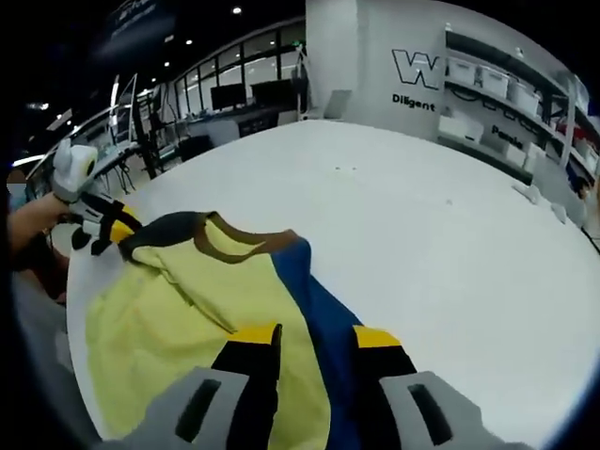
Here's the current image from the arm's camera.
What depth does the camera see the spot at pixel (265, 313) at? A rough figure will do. 5 inches
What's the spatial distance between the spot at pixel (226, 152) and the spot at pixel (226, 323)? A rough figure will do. 22 inches
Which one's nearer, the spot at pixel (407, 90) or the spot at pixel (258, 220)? the spot at pixel (258, 220)
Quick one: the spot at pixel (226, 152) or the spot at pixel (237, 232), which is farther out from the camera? the spot at pixel (226, 152)
